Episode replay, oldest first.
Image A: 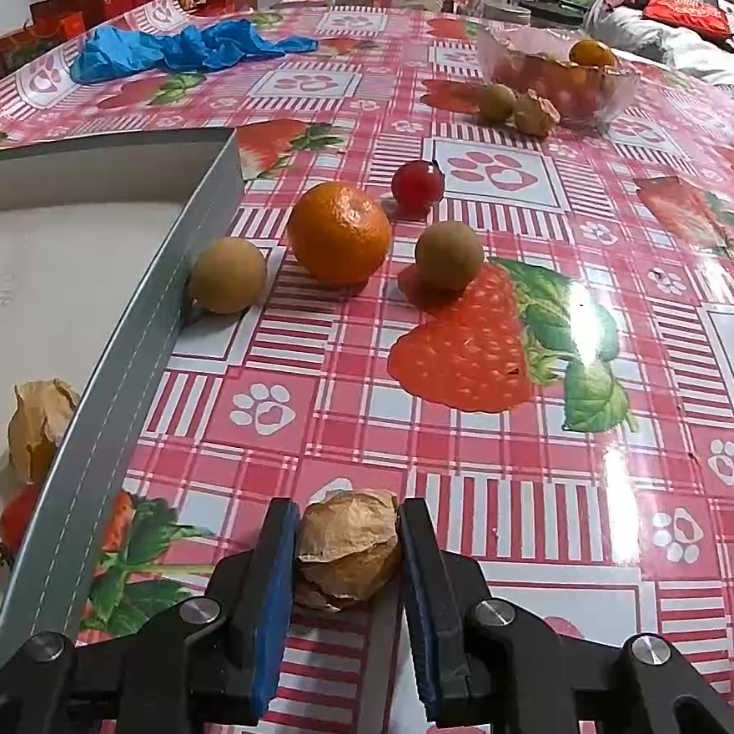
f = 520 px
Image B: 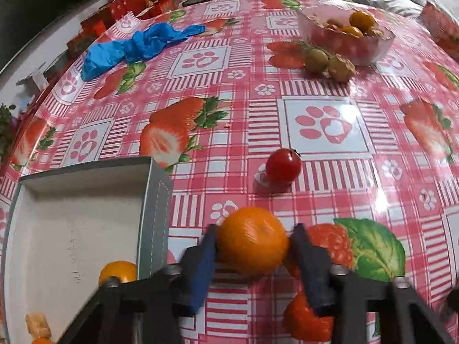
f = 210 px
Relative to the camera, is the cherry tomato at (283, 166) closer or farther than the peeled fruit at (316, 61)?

Closer

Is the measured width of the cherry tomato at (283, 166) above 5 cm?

Nope

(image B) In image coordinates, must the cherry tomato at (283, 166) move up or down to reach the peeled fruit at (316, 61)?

Up

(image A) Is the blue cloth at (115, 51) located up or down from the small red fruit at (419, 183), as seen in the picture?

Up

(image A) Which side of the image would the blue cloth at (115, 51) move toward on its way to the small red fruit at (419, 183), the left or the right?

Right

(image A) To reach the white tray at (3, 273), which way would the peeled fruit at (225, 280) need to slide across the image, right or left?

Left

